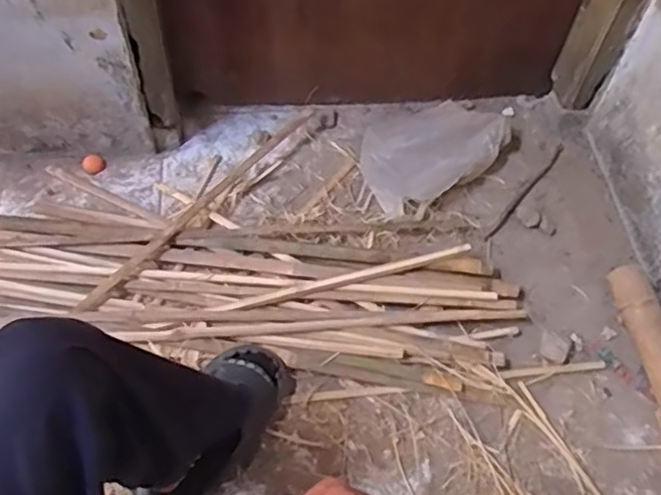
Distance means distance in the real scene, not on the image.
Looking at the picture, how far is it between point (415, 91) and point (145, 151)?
23.77 inches

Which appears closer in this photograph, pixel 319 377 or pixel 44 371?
pixel 44 371

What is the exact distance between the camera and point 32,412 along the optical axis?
20.12 inches

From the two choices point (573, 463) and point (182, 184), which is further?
point (182, 184)

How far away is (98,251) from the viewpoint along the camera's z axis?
4.049 feet

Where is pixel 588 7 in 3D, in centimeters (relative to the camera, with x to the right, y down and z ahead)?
(51.8, -48.2, 133.6)

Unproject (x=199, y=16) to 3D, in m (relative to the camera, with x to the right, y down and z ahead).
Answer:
(-0.253, -0.448, 1.290)

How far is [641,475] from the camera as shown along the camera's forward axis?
104.7 cm

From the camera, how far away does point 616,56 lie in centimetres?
132.3

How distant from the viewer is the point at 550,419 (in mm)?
1100

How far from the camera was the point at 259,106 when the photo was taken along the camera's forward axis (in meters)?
1.48

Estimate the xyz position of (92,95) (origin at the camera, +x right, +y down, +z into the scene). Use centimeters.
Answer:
(-45.7, -29.1, 127.6)

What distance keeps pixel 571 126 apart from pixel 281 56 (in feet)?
2.15

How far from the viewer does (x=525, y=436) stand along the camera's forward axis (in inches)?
42.41

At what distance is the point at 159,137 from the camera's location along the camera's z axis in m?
1.38

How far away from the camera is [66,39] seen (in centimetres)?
116.5

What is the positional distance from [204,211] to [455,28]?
631mm

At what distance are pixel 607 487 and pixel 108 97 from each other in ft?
3.65

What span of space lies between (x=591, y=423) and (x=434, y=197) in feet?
1.65

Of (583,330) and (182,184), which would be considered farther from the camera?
(182,184)

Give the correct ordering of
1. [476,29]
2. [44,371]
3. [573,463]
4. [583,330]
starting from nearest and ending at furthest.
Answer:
1. [44,371]
2. [573,463]
3. [583,330]
4. [476,29]

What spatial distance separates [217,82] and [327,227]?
421 mm

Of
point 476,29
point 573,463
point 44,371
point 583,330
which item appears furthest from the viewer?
point 476,29
